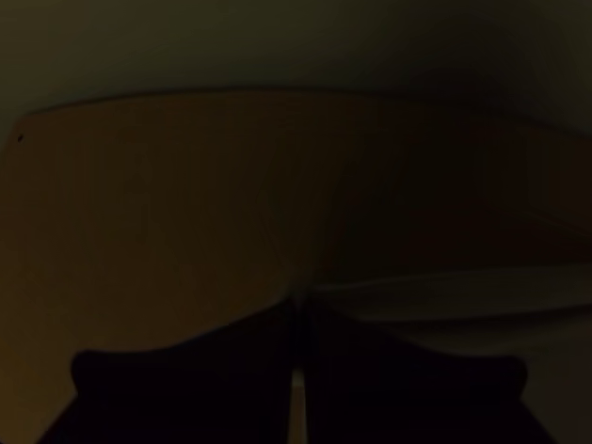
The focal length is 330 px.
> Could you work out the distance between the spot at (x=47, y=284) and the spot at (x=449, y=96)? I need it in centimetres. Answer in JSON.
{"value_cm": 34.5}
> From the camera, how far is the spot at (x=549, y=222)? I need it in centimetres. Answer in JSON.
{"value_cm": 18.8}
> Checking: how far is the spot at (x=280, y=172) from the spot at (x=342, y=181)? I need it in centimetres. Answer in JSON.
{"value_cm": 3.7}
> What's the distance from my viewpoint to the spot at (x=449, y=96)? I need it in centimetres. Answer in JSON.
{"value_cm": 24.9}
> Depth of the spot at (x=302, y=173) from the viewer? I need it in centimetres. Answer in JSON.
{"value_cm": 19.6}
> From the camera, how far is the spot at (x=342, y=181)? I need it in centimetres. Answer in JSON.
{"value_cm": 19.5}
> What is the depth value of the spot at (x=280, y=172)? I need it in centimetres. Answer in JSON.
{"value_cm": 19.6}
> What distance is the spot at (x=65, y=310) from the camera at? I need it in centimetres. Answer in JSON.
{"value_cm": 15.9}
